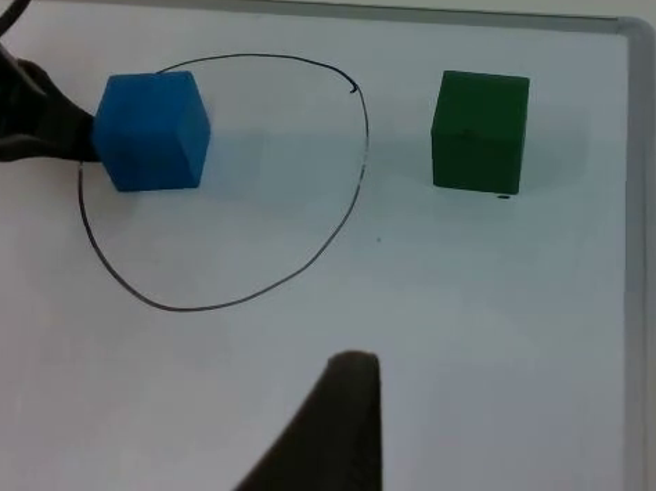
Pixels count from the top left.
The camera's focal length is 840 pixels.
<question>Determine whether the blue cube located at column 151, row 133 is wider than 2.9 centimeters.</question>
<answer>yes</answer>
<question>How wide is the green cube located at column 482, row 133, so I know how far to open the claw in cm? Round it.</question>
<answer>Somewhere near 5 centimeters.</answer>
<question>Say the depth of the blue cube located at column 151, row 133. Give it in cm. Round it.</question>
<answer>The camera is 47 centimeters from the blue cube located at column 151, row 133.</answer>
